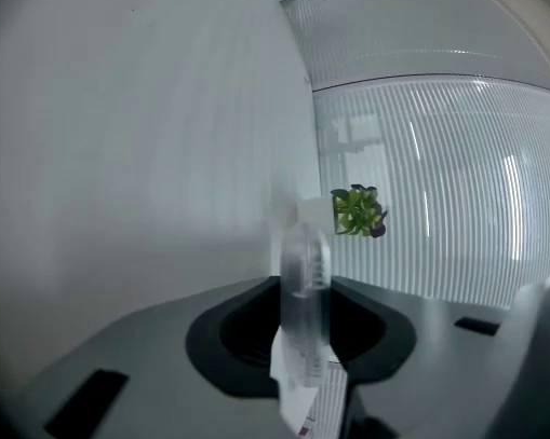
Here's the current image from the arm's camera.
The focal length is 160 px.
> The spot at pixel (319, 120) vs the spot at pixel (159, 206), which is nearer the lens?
Of the spot at pixel (319, 120) and the spot at pixel (159, 206), the lower depth value goes to the spot at pixel (159, 206).
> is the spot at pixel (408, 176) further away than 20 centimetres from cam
Yep
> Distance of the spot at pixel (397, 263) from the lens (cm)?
The z-distance from the camera to the spot at pixel (397, 263) is 40.1 centimetres.
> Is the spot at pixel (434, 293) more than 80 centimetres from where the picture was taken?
Nope
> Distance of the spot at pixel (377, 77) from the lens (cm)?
Relative to the camera, the spot at pixel (377, 77) sits at a depth of 37.3 centimetres.
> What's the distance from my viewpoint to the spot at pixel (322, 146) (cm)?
The distance from the camera to the spot at pixel (322, 146) is 48.9 centimetres.
